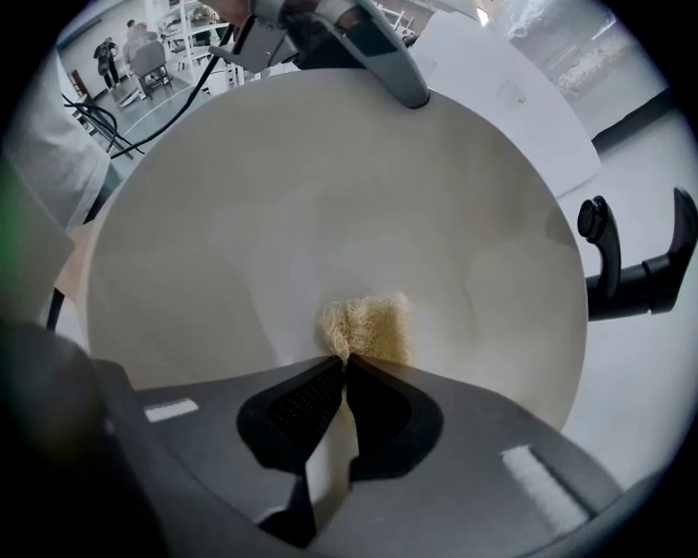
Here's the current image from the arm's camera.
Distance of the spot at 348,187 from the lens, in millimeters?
Approximately 112 mm.
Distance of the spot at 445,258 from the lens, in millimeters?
Approximately 114 mm.
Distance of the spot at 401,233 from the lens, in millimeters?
Approximately 116 mm.
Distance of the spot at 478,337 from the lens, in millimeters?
Approximately 102 mm.
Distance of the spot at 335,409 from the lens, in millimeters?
Approximately 98 mm.
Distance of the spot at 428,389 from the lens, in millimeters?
Approximately 62 mm.
